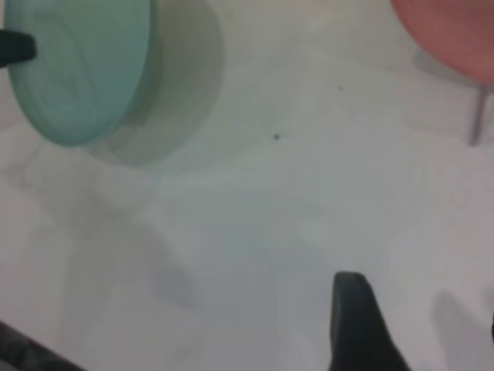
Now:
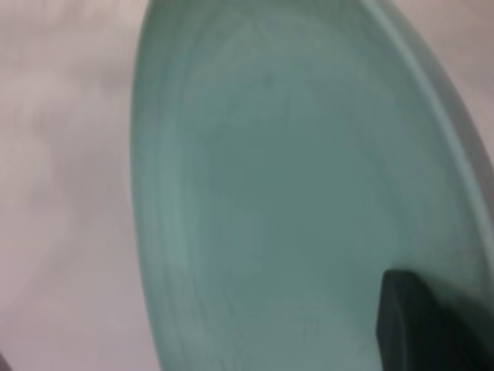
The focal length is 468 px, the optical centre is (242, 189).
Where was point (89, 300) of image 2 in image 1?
[131, 298]
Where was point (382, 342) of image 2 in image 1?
on the gripper
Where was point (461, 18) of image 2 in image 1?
[324, 15]
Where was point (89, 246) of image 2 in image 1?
[117, 261]
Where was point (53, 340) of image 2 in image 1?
[114, 336]
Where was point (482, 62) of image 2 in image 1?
[346, 40]
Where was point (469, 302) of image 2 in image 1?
on the gripper
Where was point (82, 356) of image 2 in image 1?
[140, 338]
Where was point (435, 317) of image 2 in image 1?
on the gripper
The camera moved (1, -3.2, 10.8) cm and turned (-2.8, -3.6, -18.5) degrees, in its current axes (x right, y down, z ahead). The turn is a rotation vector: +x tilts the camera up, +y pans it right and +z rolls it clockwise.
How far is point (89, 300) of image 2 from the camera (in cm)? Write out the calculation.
In image 1: (131, 298)
Lens distortion: small
Without the rotation = (131, 298) rotated by (2.8, 3.6, 18.5) degrees = (138, 238)
Disparity in y = 238 - 300 = -62 px
Pixels from centre = 238 - 189 = 49 px
Depth = (focal length × move down - pixels from centre × move ahead) / disparity = (468 × (-3.2) - 49 × 10.8) / (-62) = (-1497.6 - 529.2) / (-62) = -2026.8 / (-62) = 32.7 cm
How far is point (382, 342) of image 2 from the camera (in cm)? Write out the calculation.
In image 1: it moves with the camera, so can't triangulate
Depth ≈ 12.1 cm
